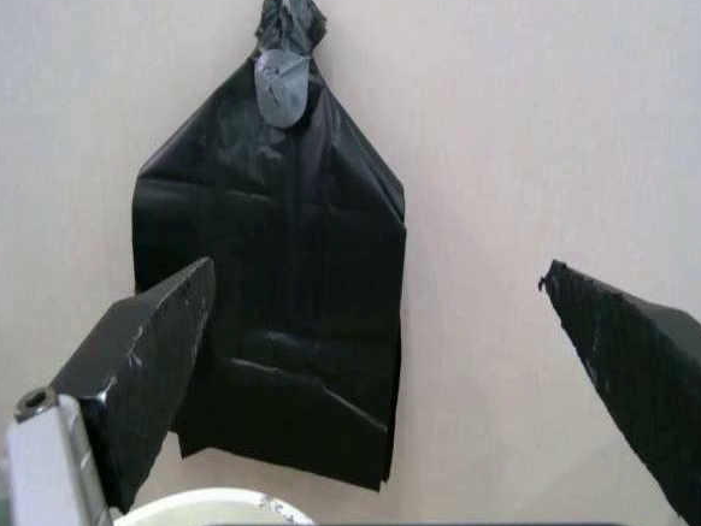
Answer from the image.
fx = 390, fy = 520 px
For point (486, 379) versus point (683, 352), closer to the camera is point (683, 352).
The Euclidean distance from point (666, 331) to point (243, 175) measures 0.391 meters.
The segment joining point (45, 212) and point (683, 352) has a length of 0.660 meters.
